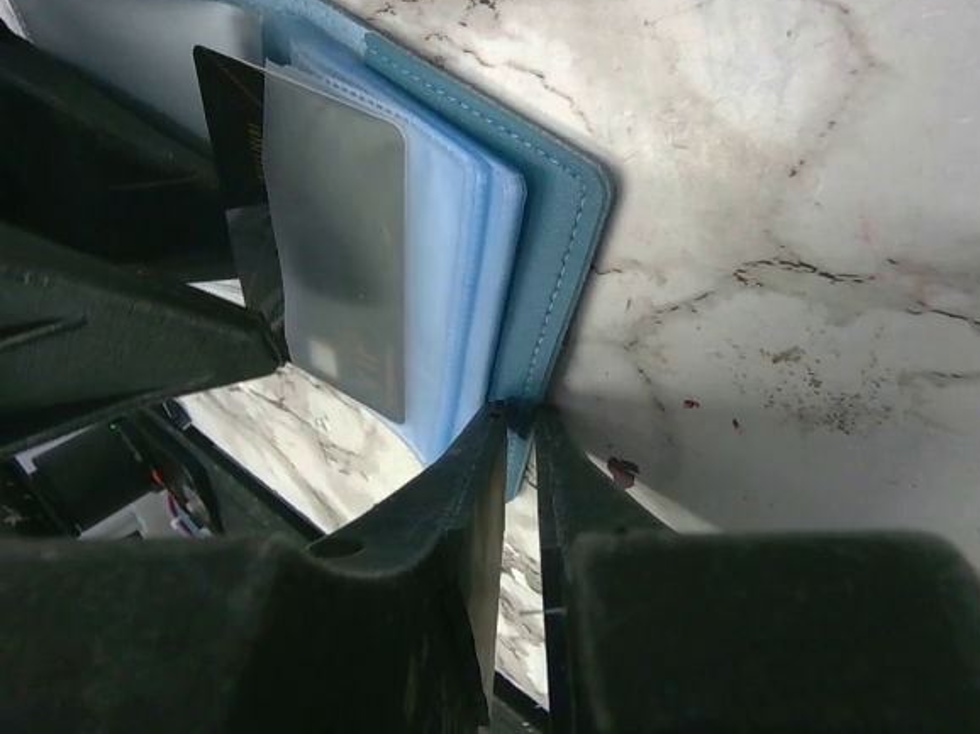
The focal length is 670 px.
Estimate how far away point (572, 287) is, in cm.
12.3
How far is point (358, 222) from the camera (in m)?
0.139
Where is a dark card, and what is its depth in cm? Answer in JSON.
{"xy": [226, 116], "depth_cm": 14.1}
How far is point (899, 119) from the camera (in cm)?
7.8
